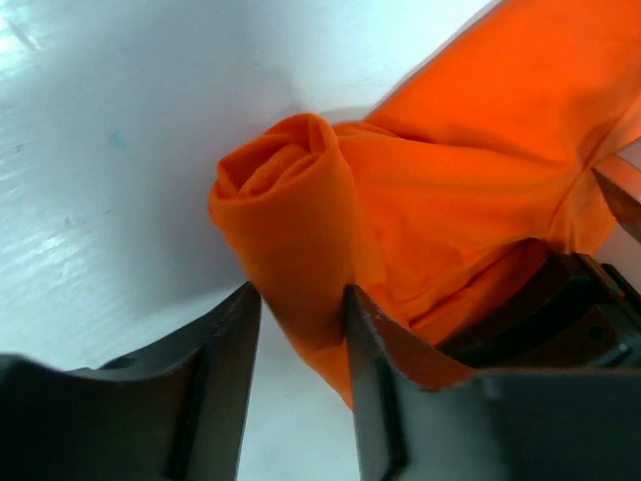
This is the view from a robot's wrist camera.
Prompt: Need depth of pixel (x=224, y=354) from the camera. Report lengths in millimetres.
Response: 91

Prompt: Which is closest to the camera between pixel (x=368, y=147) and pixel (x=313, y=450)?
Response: pixel (x=368, y=147)

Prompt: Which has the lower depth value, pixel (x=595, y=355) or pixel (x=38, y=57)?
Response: pixel (x=38, y=57)

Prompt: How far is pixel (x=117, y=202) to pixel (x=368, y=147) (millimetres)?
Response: 84

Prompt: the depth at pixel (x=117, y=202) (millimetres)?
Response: 123

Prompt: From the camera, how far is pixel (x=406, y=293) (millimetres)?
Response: 169

